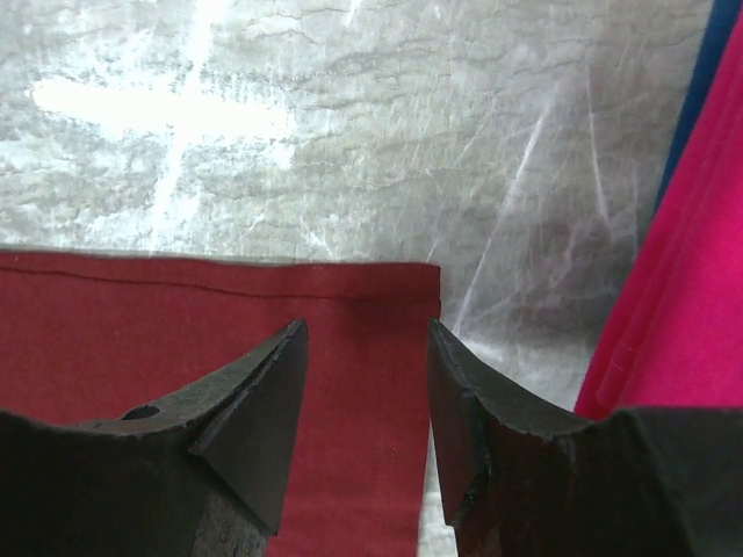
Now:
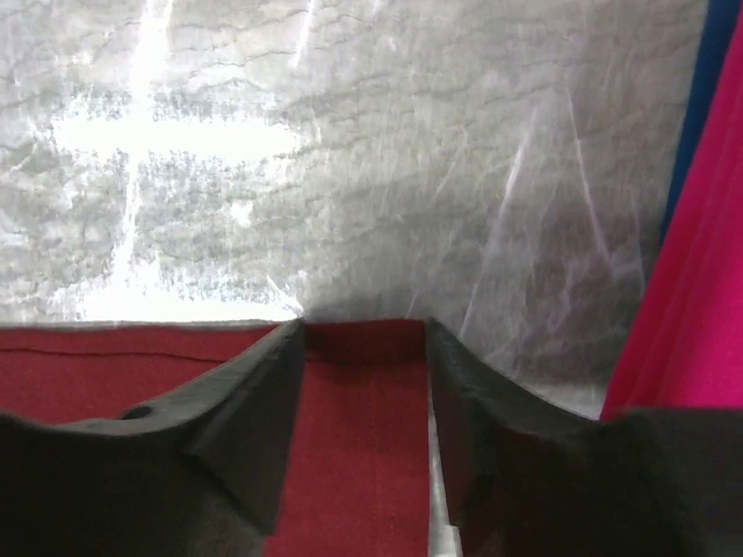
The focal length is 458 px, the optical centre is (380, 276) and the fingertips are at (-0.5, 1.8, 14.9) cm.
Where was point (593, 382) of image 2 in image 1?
[584, 336]
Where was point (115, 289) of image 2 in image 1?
[154, 220]
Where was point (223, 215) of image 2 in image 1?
[265, 157]
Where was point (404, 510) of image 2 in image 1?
[405, 444]
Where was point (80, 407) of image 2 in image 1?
[108, 333]
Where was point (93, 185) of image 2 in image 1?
[145, 118]
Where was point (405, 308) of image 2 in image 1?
[425, 255]
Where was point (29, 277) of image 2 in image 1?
[72, 204]
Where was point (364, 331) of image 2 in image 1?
[385, 273]
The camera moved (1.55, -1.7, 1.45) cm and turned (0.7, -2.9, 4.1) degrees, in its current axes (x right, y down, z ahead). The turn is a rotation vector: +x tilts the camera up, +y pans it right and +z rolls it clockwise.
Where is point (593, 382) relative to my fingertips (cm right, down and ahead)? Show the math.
Match in image 1: (584, 336)
Lens distortion: small
With the camera's turn undone = (584, 336) rotated by (-0.7, 2.9, -4.1) degrees = (617, 327)
Shift in y = 327 - 382 = -55 px
Pixels from centre = 327 - 276 = 51 px
Depth = (focal length * move down - pixels from centre * move ahead) / shift = (458 * (-1.7) - 51 * 1.45) / (-55) = (-778.6 - 73.95) / (-55) = -852.55 / (-55) = 15.5 cm
Right of the camera = (x - centre x) * depth / focal length = (593 - 380) * 15.5 / 458 = 7.2 cm
Down from the camera = (y - centre y) * depth / focal length = (382 - 276) * 15.5 / 458 = 3.6 cm
From the fingertips = (right, down, depth) - fingertips = (7.2, 3.6, 15.5) - (-0.5, 1.8, 14.9) = (7.7, 1.8, 0.6) cm
Would the fingertips close on that exact spot? no
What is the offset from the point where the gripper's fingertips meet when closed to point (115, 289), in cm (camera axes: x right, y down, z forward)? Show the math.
Match in image 1: (154, 220)
Lens distortion: small
With the camera's turn undone = (154, 220) rotated by (-0.7, 2.9, -4.1) degrees = (179, 242)
Shift in x = 179 - 115 = 64 px
Pixels from centre = 179 - 380 = -201 px
Depth = (focal length * move right - pixels from centre * move ahead) / shift = (458 * 1.55 - (-201) * 1.45) / 64 = (709.9 - (-291.45)) / 64 = 1001.35 / 64 = 15.6 cm
Right of the camera = (x - centre x) * depth / focal length = (115 - 380) * 15.6 / 458 = -9.0 cm
Down from the camera = (y - centre y) * depth / focal length = (289 - 276) * 15.6 / 458 = 0.4 cm
From the fingertips = (right, down, depth) - fingertips = (-9.0, 0.4, 15.6) - (-0.5, 1.8, 14.9) = (-8.5, -1.4, 0.7) cm
Would the fingertips close on that exact spot? no
